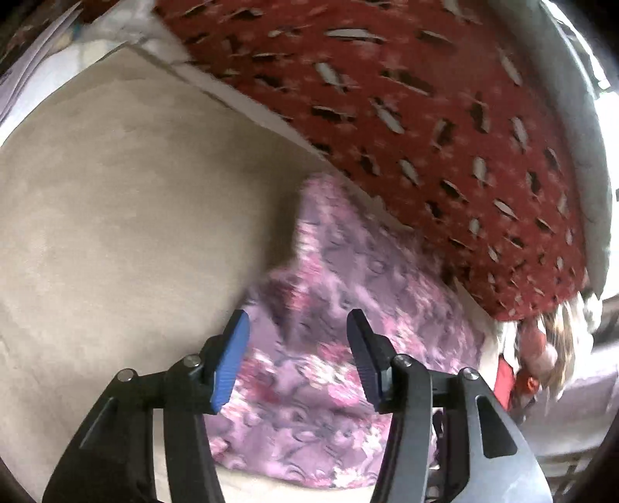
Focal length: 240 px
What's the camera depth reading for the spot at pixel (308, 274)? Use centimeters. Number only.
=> 17.4
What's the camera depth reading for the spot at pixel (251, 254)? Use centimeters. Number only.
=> 17.8
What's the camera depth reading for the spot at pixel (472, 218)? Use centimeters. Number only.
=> 29.1
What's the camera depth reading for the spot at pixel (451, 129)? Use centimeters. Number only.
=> 20.5
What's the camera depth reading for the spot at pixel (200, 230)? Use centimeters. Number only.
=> 16.3
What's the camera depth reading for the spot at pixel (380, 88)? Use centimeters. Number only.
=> 20.4
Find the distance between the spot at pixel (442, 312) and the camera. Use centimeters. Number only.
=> 24.8
